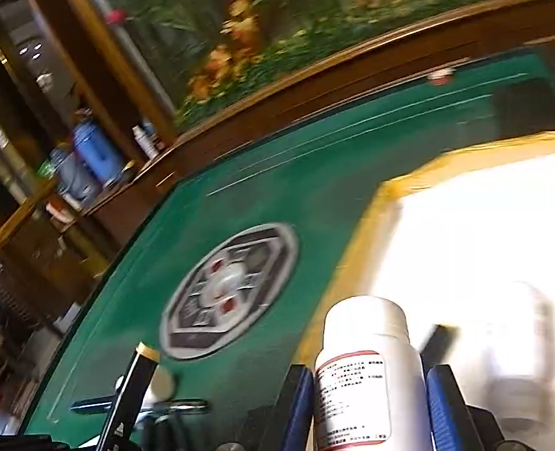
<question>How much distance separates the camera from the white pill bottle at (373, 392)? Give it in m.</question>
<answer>0.101 m</answer>
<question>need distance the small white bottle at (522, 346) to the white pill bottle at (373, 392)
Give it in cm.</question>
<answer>10.2 cm</answer>
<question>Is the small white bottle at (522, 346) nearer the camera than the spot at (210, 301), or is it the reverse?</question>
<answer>the small white bottle at (522, 346)</answer>
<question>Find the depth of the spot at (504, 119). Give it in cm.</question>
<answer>37.3 cm</answer>
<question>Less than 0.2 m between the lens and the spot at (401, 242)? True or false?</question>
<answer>false</answer>
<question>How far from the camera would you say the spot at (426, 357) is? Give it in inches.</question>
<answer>8.1 in</answer>
